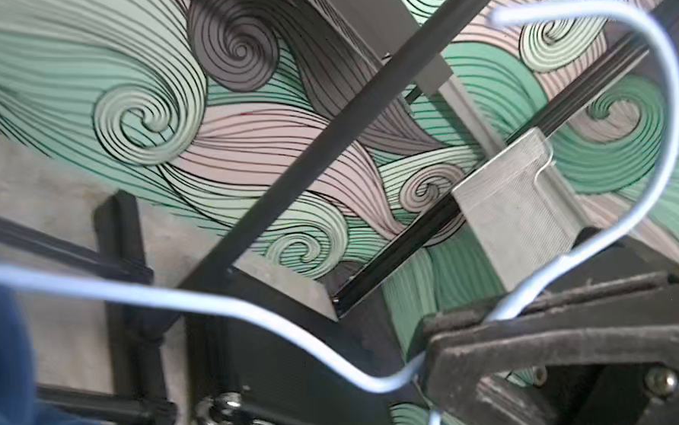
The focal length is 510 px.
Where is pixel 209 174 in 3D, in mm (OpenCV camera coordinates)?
(-177, -43, 739)

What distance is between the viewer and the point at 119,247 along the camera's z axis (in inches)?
22.05

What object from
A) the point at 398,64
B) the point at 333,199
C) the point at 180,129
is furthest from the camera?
the point at 333,199

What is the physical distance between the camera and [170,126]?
681 mm

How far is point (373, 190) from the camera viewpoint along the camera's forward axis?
85.5 cm

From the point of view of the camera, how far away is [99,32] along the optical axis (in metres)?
0.592

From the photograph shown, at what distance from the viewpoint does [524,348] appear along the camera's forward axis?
0.122 meters

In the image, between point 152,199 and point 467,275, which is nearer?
point 152,199

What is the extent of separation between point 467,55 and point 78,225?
537mm

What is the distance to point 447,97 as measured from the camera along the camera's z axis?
2.435ft

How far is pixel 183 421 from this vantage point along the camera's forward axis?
0.492 metres

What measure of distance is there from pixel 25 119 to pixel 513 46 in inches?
24.75

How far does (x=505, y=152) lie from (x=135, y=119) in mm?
511

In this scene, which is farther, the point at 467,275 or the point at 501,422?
the point at 467,275

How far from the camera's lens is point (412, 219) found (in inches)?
36.51

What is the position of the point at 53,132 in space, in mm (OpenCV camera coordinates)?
(-328, -80, 633)

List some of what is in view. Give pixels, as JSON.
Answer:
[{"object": "pale blue wire hanger", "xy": [678, 103]}]

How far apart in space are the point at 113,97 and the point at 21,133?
10.8cm
